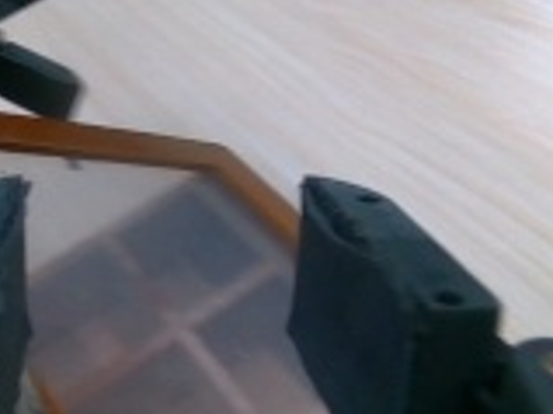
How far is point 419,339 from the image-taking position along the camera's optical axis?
0.076 m

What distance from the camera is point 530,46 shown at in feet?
1.591

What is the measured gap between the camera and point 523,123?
17.52 inches

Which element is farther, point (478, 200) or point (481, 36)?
point (481, 36)

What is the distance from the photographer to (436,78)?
47.5cm

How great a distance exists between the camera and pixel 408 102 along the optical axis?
463 millimetres

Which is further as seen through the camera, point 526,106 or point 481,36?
point 481,36

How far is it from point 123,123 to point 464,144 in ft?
0.647

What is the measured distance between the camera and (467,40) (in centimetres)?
49.5

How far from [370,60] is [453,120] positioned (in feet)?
0.230

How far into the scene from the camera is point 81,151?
30.4cm

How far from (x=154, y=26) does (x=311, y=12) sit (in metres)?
0.109

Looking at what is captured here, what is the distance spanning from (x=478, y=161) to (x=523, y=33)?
110 mm

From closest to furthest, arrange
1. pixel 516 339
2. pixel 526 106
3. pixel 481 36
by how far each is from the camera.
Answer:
pixel 516 339 → pixel 526 106 → pixel 481 36

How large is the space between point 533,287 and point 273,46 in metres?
0.225

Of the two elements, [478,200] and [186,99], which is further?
[186,99]

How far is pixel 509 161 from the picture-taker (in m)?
0.428

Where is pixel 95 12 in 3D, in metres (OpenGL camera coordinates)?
(-0.136, 0.148, -0.558)

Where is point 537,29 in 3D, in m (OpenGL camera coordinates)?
(0.150, 0.106, -0.495)

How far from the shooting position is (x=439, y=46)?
49.2cm

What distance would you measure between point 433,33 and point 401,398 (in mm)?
449

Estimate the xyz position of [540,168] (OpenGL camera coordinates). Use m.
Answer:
(0.129, 0.020, -0.424)

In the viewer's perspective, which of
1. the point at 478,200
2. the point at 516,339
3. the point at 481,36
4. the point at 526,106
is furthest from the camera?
the point at 481,36
